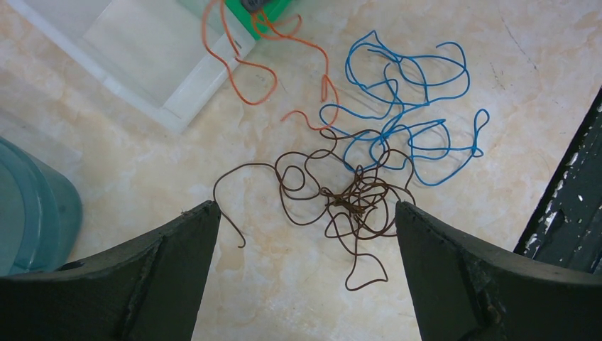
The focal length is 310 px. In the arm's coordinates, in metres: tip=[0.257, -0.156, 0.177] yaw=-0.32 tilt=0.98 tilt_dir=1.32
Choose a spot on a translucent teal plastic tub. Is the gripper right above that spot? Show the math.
Translucent teal plastic tub: pixel (40, 202)
Spot straight below the gripper: (323, 206)
Gap right in the image ≈ -0.219 m
Gap up in the image ≈ 0.002 m
Image right, in the arm's axes = (cos(yaw), sin(yaw)) = (cos(-0.32), sin(-0.32)) = (0.949, -0.315)
Image up, in the arm's axes = (-sin(yaw), cos(yaw)) = (0.315, 0.949)
Move = gap right * image right + gap up * image up = -0.219 * (0.949, -0.315) + 0.002 * (0.315, 0.949) = (-0.207, 0.071) m
New position = tip + move = (0.257, -0.156) + (-0.207, 0.071) = (0.050, -0.085) m
Length of the move = sqrt((-0.207)^2 + 0.071^2) = 0.219 m
Lined up (within 0.02 m)? 0.219 >= 0.02, so no
